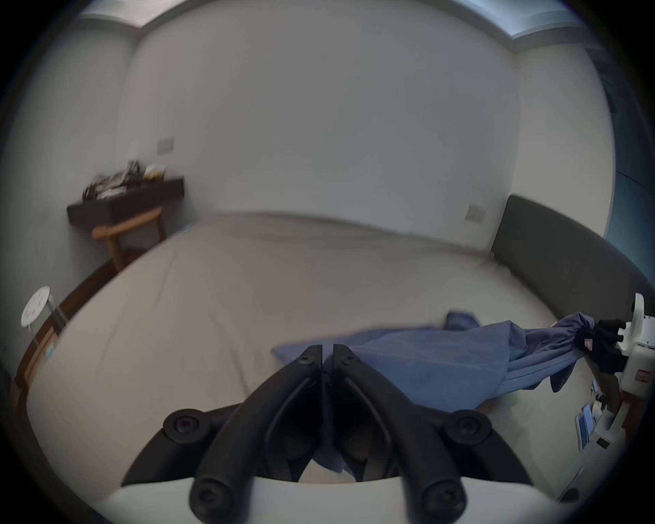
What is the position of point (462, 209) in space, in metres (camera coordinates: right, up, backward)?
(0.879, 0.350, -1.042)

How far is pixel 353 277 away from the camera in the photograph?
646mm

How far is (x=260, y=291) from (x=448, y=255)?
0.98 metres

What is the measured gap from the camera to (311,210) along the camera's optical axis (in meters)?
1.10

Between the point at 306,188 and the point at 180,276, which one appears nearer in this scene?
the point at 180,276

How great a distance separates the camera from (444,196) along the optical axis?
3.330ft

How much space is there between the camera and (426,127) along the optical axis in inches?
32.62

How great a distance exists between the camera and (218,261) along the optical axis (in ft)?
2.01

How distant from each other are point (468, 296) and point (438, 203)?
26.08 inches

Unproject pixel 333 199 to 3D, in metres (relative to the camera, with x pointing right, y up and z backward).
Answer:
(0.035, 0.360, -1.064)

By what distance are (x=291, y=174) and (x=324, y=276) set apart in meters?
0.69

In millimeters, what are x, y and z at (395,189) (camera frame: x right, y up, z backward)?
(391, 422, -1018)

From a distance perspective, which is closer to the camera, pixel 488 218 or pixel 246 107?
pixel 246 107

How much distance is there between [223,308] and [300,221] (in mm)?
704

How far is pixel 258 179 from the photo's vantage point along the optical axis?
101.4cm

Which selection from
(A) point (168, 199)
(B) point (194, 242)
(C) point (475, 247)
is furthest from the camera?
(C) point (475, 247)

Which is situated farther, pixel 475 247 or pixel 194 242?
pixel 475 247

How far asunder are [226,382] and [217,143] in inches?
48.02

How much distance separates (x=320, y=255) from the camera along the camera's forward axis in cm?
74.8

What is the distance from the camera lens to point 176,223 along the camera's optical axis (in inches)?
44.97

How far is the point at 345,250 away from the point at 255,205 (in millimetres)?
645

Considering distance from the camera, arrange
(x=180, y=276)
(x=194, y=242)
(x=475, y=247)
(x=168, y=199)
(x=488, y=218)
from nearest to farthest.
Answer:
(x=180, y=276) → (x=194, y=242) → (x=168, y=199) → (x=488, y=218) → (x=475, y=247)

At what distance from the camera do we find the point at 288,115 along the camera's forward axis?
839 millimetres
